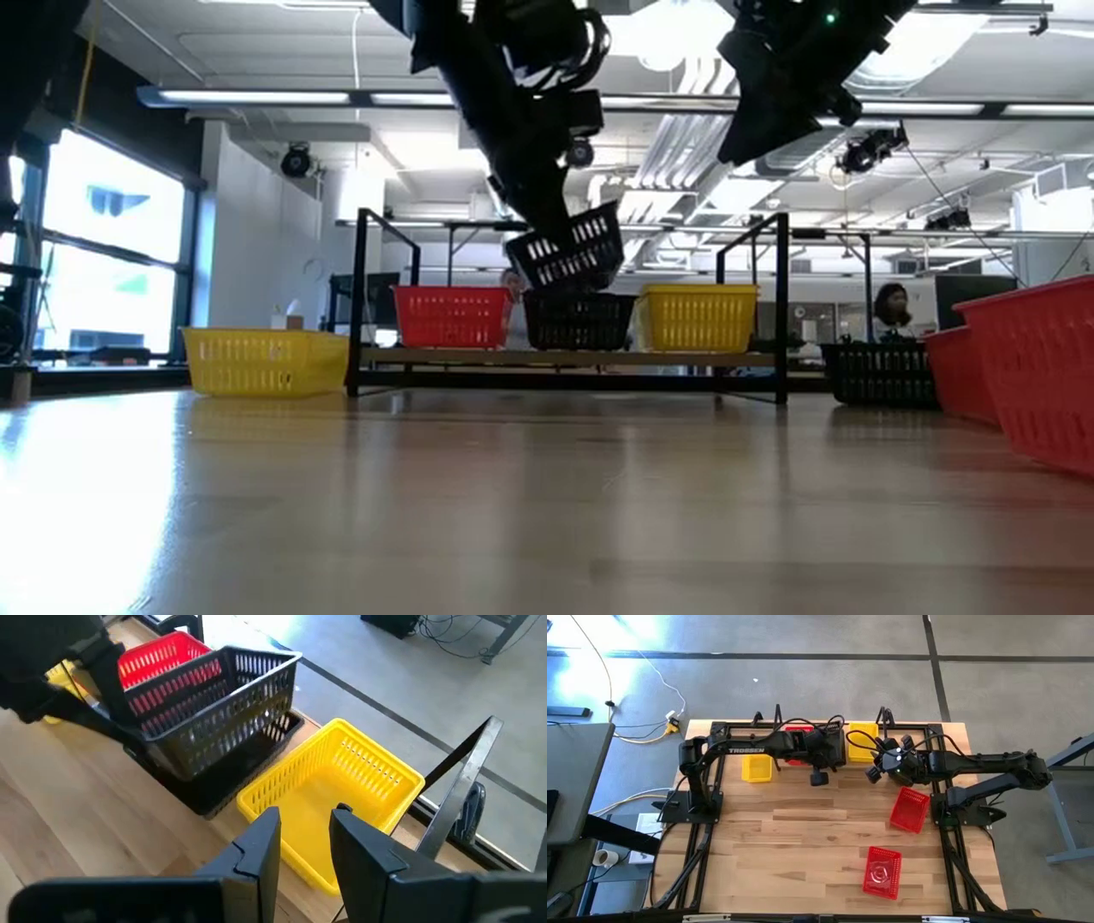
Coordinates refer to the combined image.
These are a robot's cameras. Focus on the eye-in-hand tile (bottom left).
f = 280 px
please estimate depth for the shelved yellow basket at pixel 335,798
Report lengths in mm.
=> 326mm.
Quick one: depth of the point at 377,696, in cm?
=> 195.8cm.
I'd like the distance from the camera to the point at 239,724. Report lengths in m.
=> 0.273m.
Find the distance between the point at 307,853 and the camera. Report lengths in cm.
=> 29.3cm.
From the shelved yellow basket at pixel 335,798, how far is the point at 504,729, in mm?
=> 2225mm.
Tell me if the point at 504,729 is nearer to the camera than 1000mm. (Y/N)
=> N.
